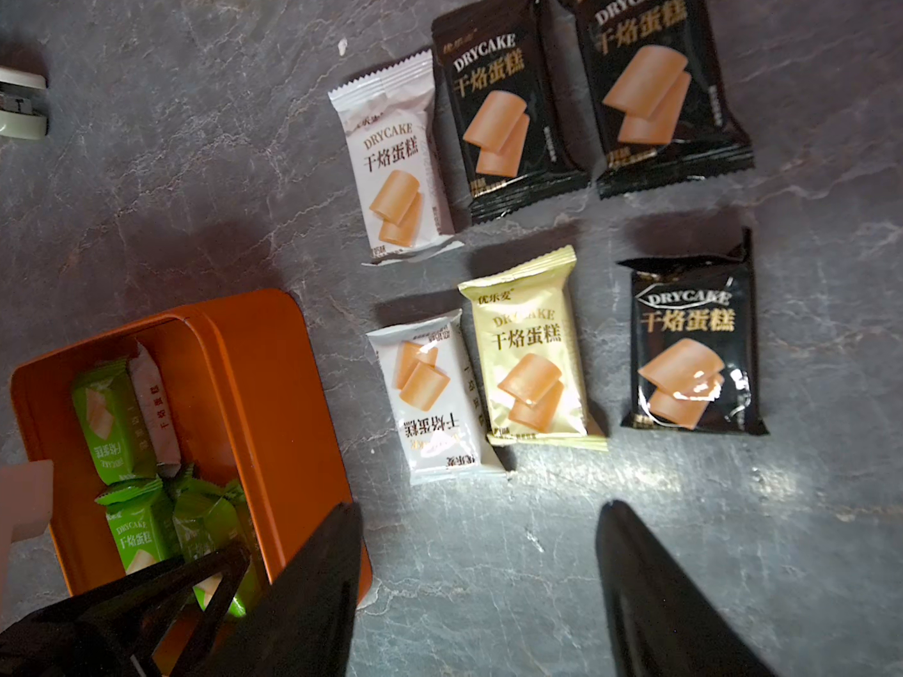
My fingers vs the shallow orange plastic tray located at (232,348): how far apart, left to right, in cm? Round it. 12 centimeters to the left
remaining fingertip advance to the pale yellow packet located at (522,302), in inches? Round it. approximately 4 inches
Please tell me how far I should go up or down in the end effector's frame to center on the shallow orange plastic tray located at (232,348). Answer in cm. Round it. 3 centimeters down
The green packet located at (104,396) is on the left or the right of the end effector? left
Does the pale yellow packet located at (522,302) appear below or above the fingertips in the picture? above
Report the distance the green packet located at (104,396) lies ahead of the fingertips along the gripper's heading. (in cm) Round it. approximately 15 centimeters
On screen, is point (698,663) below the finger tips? yes
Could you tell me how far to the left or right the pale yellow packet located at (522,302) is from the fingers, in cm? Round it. 2 centimeters to the right
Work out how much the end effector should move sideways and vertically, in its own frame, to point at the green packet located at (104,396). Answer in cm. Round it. 24 centimeters to the left / 9 centimeters down
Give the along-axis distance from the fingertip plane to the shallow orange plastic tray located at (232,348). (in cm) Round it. approximately 12 centimeters
